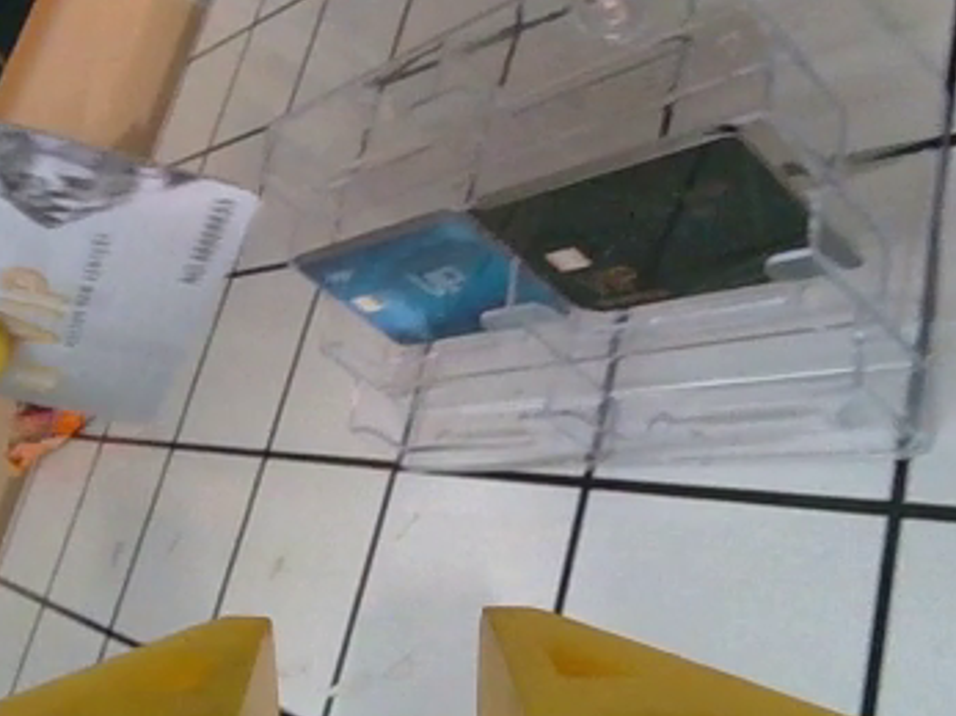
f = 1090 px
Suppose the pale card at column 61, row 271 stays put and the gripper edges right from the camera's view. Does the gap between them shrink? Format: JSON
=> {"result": "no"}
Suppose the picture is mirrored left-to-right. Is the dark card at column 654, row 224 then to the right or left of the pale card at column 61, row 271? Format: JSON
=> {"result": "left"}
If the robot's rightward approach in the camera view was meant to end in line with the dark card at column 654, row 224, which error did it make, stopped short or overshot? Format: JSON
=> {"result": "stopped short"}
